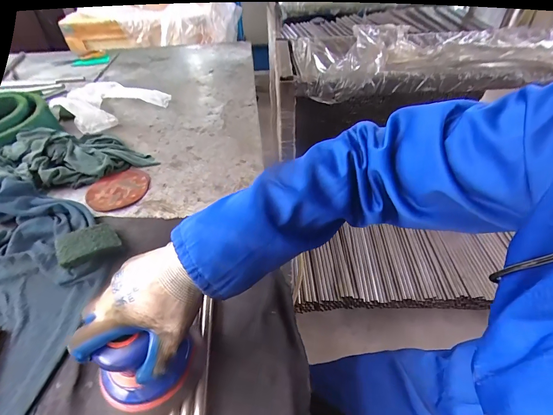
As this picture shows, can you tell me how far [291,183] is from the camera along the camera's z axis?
1.066ft

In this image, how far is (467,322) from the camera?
1.036 m

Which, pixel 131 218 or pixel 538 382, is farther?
pixel 131 218

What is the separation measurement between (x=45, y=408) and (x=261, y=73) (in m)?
2.221

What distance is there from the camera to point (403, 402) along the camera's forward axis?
44.1 centimetres

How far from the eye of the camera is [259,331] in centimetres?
40.8

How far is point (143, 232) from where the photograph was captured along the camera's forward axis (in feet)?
1.732

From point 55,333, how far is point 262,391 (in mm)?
285

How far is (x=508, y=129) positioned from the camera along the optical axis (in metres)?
0.240

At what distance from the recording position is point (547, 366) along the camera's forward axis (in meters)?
0.213

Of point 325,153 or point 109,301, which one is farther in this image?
point 325,153

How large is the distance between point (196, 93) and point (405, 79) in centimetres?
64.5

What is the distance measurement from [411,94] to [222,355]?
0.528 meters

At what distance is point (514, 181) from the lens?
244mm

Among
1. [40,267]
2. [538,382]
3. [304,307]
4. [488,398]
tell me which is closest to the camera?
[538,382]

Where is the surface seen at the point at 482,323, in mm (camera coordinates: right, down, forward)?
(692, 389, 1030)

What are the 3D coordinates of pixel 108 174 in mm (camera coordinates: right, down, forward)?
(-351, -68, 642)

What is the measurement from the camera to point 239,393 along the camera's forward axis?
0.350 meters

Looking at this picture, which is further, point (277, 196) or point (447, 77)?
point (447, 77)

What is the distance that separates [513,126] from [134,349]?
1.250ft

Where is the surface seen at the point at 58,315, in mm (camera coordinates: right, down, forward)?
(-304, 151, 428)

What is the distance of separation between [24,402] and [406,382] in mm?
496

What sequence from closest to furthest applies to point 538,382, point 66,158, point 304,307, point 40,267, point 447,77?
point 538,382 < point 40,267 < point 447,77 < point 66,158 < point 304,307
